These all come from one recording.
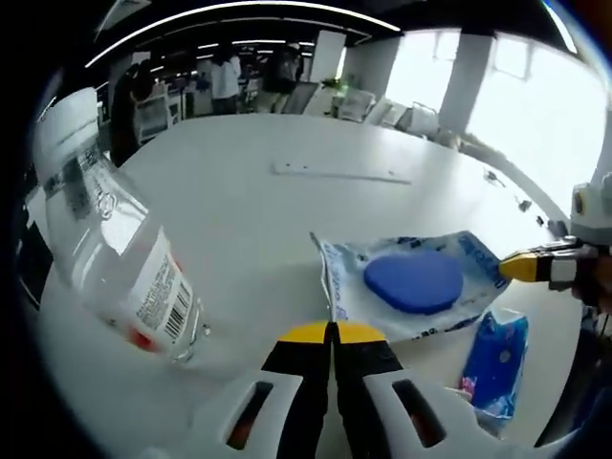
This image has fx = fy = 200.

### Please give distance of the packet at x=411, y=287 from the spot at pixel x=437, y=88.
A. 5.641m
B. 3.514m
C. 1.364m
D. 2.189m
B

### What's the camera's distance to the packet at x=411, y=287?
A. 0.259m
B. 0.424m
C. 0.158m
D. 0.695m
C

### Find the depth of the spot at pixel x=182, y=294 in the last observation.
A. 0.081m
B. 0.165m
A

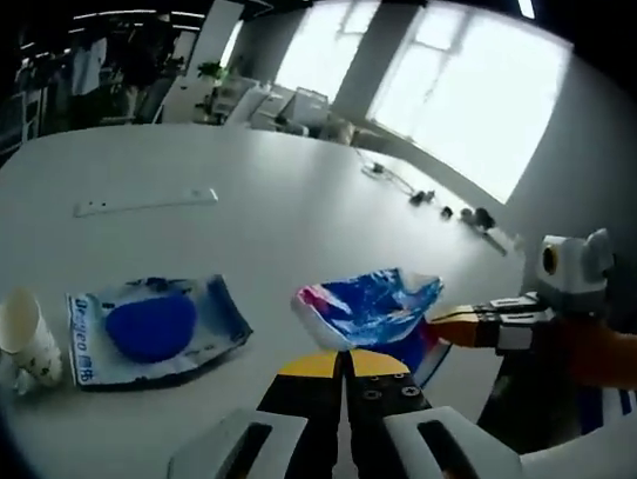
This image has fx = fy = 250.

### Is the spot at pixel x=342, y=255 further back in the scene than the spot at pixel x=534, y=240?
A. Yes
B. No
B

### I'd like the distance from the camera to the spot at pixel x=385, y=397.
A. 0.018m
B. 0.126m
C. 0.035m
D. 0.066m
D

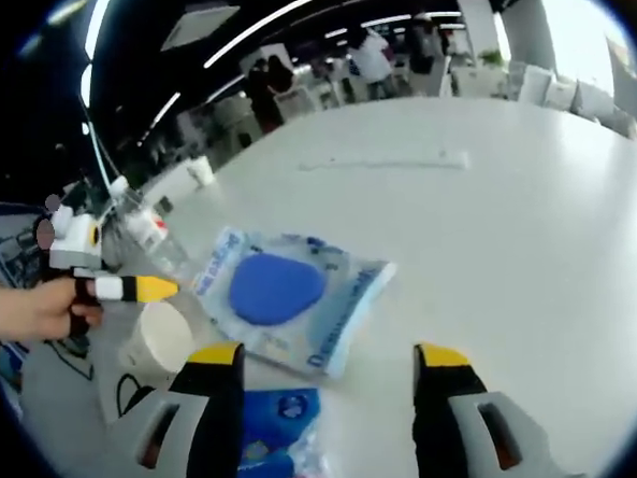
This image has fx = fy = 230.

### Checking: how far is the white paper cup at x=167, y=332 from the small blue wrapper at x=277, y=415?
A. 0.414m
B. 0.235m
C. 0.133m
C

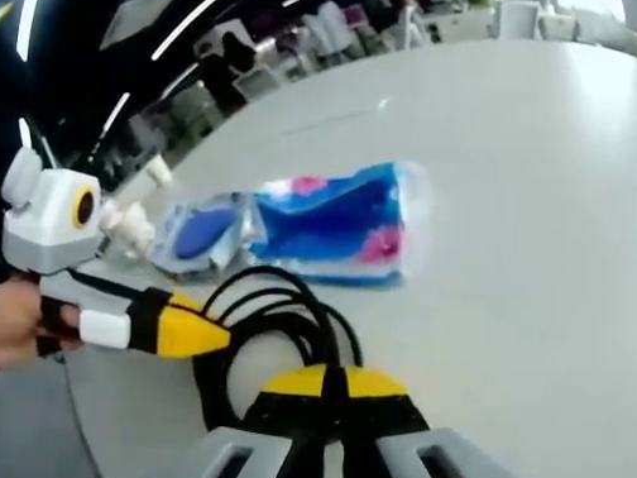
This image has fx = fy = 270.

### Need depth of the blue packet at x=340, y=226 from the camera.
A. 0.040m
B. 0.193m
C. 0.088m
B

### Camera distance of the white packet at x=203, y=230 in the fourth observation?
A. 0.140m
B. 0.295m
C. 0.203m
B

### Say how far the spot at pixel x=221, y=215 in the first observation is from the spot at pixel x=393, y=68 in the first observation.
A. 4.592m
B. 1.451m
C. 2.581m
A

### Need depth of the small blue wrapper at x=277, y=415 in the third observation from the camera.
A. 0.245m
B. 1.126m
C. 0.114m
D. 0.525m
C

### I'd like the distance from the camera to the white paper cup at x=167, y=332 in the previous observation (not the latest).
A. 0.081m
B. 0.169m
B

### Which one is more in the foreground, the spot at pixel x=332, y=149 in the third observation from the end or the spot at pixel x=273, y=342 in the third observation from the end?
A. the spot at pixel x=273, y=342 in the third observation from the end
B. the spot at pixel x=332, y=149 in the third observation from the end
A

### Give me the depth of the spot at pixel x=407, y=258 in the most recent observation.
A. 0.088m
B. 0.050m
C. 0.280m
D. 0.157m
D

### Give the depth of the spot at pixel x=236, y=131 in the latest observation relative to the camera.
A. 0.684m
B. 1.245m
A

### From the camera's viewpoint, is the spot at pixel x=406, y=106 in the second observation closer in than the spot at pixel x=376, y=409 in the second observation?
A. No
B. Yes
A

